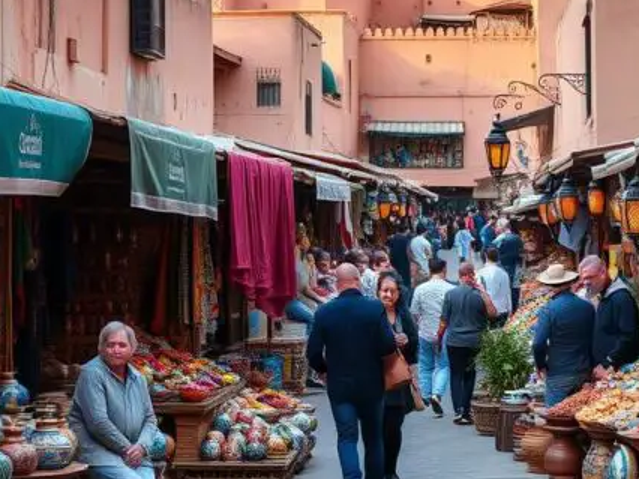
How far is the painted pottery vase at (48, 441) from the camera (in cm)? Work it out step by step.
Endpoints: (50, 405), (50, 470)
True span ≈ 29.9 cm
Apparent span = 470 − 405 = 65 px
Focal length ≈ 1760 px
Distance from the camera = focal length × true span ÷ apparent span = 1760 × 29.9 ÷ 65 = 809.6 cm
